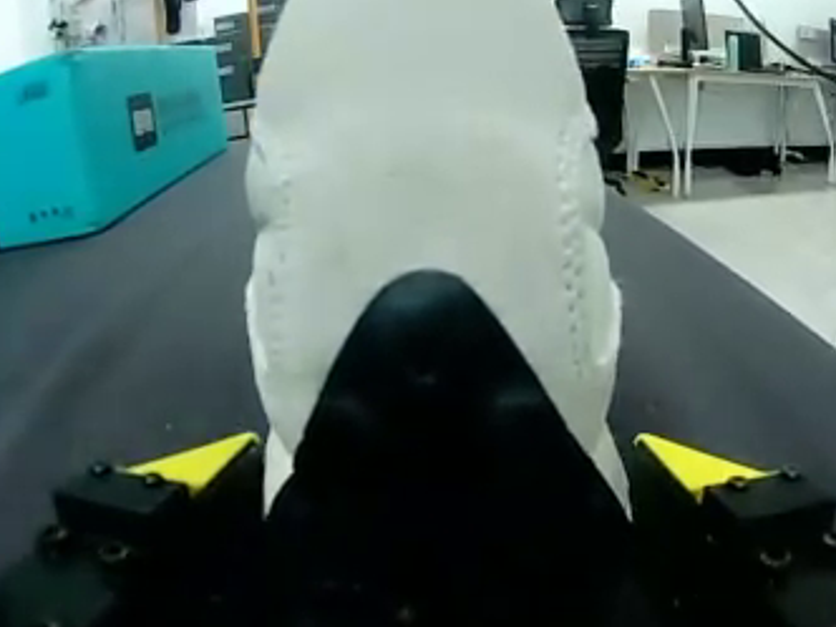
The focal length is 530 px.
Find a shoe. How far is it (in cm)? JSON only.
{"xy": [424, 132], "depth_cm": 7.2}
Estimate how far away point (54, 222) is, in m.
0.37
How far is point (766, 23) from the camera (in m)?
3.04
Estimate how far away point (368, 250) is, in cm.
7.3
